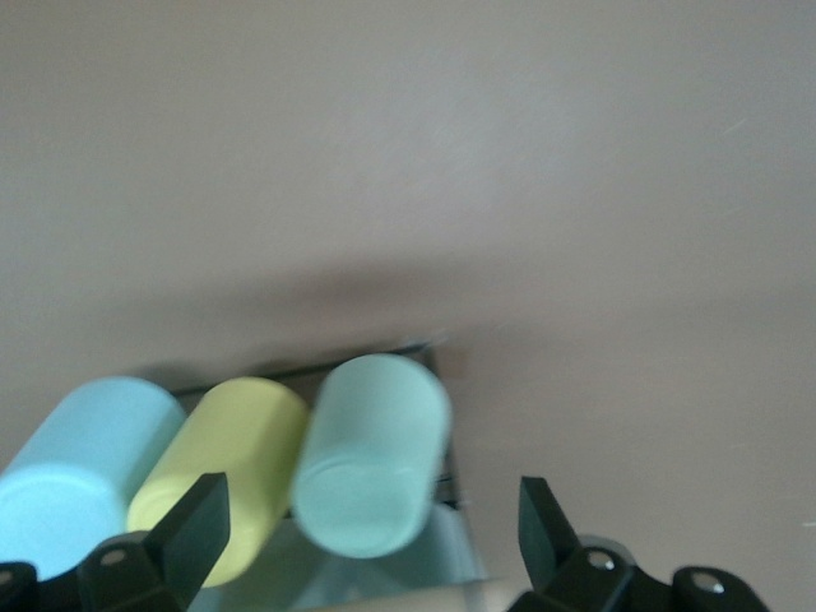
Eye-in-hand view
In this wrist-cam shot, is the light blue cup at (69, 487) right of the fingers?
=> no
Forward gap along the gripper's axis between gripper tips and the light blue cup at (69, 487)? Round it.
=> 0.04 m
